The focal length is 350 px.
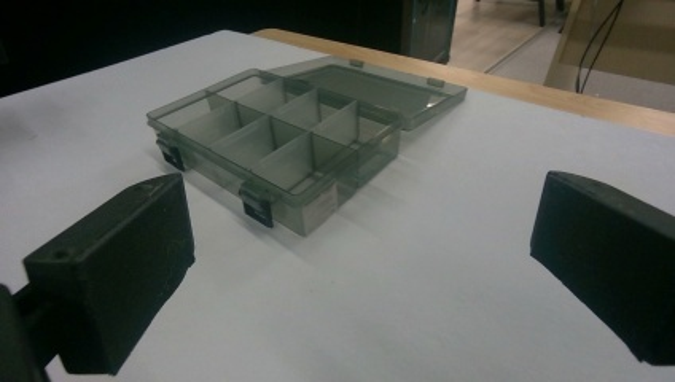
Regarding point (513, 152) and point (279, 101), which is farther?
point (279, 101)

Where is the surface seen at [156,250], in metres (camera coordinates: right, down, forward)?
(-0.038, 0.012, 0.073)

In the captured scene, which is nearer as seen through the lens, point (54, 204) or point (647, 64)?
point (54, 204)

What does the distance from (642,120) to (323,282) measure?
0.382 meters

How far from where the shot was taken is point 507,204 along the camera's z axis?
258 millimetres

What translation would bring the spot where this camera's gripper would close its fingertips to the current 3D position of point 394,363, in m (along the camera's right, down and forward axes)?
(0.021, 0.079, 0.063)

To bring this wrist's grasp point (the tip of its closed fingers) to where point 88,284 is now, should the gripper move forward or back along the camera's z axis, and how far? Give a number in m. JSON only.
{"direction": "back", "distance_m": 0.057}

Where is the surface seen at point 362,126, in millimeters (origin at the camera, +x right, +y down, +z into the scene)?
(24, -61, 325)

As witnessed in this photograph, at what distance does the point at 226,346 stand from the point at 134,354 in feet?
0.165

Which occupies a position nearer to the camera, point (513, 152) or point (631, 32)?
point (513, 152)

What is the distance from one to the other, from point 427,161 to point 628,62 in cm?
121.7

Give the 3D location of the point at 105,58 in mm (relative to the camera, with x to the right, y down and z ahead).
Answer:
(-493, -287, 733)

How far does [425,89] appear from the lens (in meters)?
0.397

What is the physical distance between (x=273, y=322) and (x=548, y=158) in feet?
0.861

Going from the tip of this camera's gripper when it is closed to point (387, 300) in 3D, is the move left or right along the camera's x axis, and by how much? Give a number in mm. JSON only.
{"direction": "right", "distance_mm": 21}

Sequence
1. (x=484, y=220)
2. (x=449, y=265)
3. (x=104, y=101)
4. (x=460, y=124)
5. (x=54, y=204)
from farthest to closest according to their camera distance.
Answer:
1. (x=104, y=101)
2. (x=460, y=124)
3. (x=54, y=204)
4. (x=484, y=220)
5. (x=449, y=265)

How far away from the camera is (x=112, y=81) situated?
0.490 metres

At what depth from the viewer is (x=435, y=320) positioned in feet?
0.630

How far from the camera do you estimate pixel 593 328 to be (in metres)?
0.183

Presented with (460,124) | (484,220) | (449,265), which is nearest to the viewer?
(449,265)

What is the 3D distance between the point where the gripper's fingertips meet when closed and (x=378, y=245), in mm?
128

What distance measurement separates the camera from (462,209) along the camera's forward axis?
0.843 ft

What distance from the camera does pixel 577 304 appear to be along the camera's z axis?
7.66 inches

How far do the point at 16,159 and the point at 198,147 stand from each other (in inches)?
8.83

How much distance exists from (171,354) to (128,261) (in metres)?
0.151

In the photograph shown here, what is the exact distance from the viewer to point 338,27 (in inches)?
50.72

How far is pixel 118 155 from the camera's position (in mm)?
340
